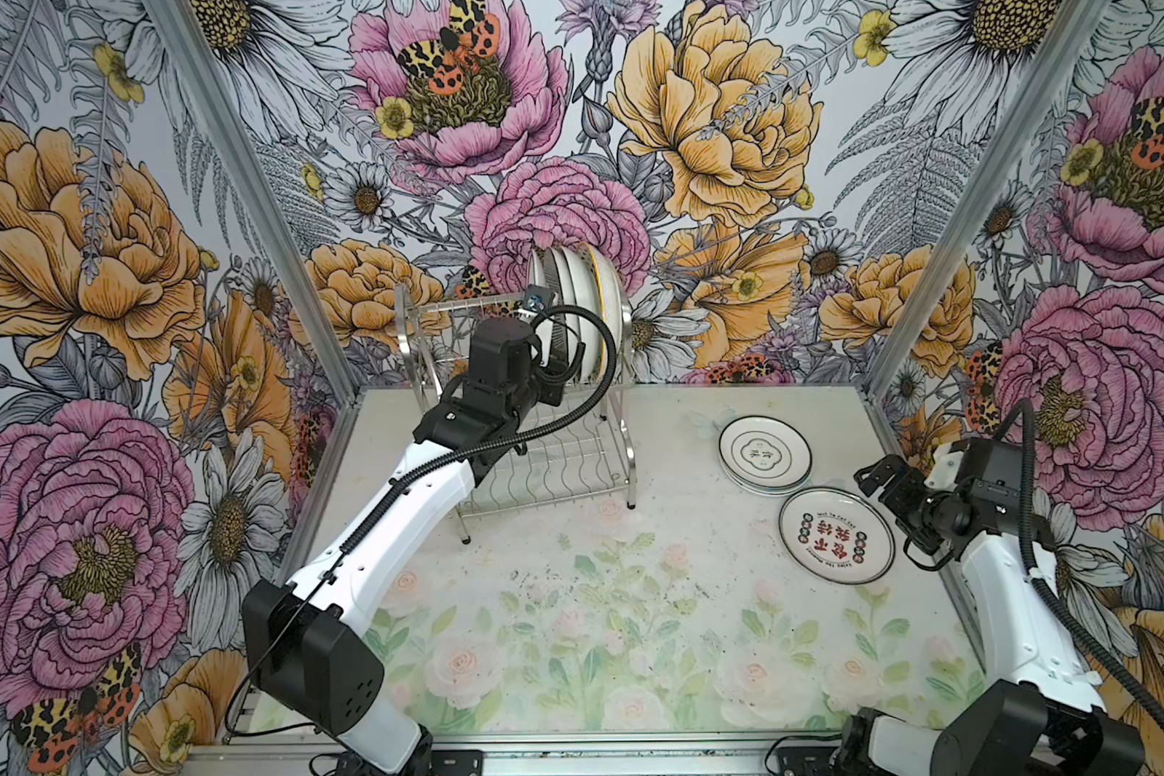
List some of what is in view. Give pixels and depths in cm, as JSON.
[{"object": "floral patterned white plate", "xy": [827, 529], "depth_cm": 100.8}]
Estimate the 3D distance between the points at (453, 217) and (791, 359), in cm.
76.5
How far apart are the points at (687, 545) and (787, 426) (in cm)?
34.0
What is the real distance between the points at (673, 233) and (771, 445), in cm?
45.3
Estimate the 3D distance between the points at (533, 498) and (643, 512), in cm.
20.8
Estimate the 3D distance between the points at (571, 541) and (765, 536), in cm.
35.2
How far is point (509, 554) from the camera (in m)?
0.984
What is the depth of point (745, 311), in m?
1.126
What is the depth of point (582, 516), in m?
1.033
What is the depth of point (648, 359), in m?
1.227
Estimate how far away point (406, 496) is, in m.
0.500
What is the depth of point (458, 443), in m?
0.539
